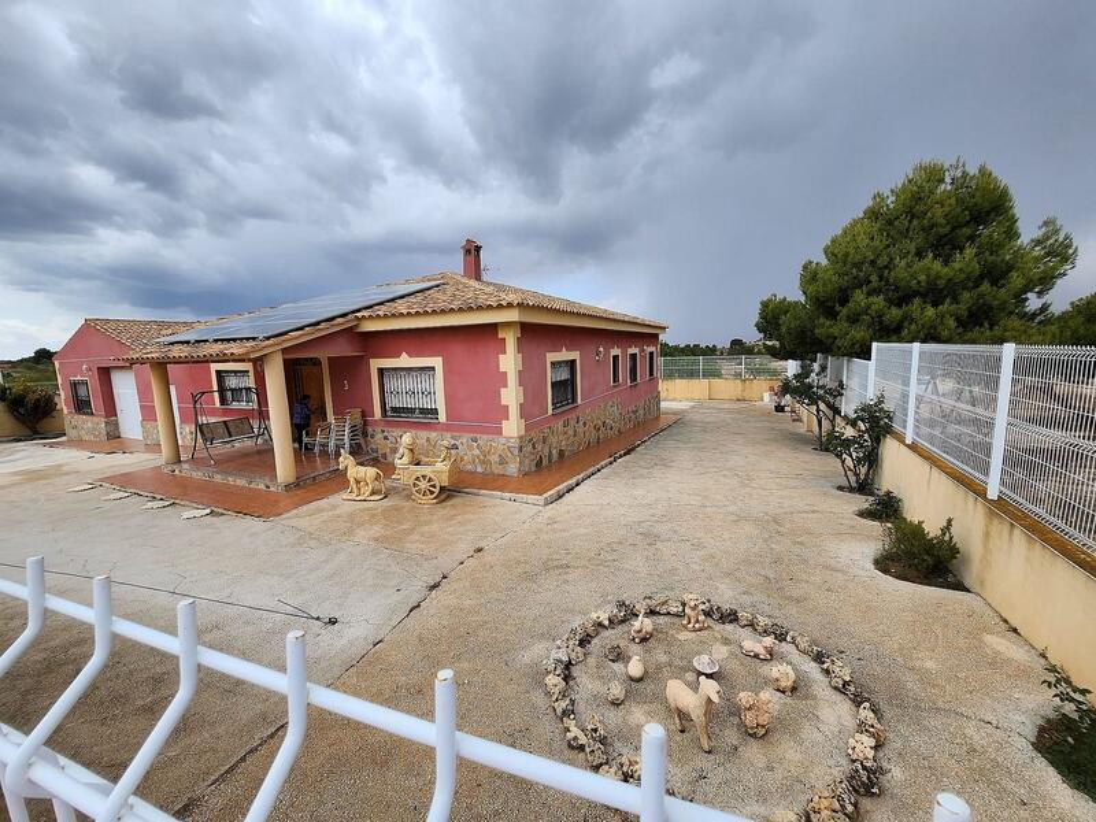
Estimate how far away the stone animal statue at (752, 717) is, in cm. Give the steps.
Endpoints: (755, 692), (755, 738)
Actual size ≈ 27.5 cm
Apparent size = 738 - 692 = 46 px
Focal length ≈ 480 px
Depth = focal length * actual size / apparent size = 480 * 27.5 / 46 = 287.0 cm
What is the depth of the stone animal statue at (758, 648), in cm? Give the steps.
Endpoints: (740, 643), (775, 643)
Actual size ≈ 26.7 cm
Apparent size = 775 - 740 = 35 px
Depth = focal length * actual size / apparent size = 480 * 26.7 / 35 = 366.2 cm
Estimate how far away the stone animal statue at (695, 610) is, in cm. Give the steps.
Endpoints: (695, 594), (695, 631)
Actual size ≈ 30.9 cm
Apparent size = 631 - 594 = 37 px
Depth = focal length * actual size / apparent size = 480 * 30.9 / 37 = 400.9 cm
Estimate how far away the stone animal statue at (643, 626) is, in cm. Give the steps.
Endpoints: (641, 612), (641, 643)
Actual size ≈ 24.6 cm
Apparent size = 643 - 612 = 31 px
Depth = focal length * actual size / apparent size = 480 * 24.6 / 31 = 380.9 cm
